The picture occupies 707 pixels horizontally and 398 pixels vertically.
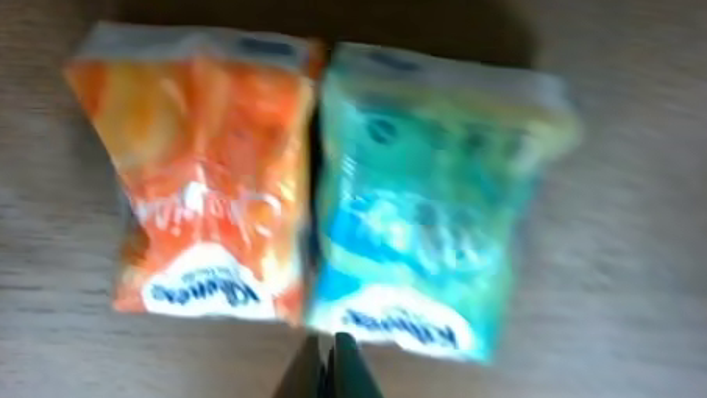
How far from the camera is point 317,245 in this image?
123mm

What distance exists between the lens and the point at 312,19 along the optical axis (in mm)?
115

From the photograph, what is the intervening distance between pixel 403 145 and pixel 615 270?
0.096 meters

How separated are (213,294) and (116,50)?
63 millimetres

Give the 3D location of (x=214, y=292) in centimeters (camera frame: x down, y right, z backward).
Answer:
(2.4, -3.6, -12.9)

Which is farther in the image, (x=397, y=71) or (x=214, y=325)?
(x=214, y=325)

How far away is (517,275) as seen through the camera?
15.8cm

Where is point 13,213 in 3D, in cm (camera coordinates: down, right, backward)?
(0.4, -10.5, -15.1)

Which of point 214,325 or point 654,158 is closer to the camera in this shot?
point 654,158

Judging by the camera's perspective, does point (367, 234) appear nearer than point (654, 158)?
Yes

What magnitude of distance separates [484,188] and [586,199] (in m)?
0.056

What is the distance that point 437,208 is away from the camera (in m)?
0.103

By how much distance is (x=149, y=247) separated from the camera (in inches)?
4.54

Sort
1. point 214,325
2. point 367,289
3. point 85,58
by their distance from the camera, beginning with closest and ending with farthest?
point 85,58 → point 367,289 → point 214,325

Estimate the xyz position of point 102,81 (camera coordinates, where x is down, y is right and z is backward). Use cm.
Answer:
(-2.3, -4.9, -9.6)

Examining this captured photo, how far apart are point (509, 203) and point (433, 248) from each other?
19 mm

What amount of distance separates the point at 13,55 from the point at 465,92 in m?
0.111

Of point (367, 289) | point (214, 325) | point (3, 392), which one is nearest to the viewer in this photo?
point (367, 289)

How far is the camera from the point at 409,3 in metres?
0.113

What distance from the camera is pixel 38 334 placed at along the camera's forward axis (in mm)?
184

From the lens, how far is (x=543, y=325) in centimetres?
17.0

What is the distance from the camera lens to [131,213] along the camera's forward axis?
11.4cm

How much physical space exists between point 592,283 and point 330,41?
10.9 centimetres
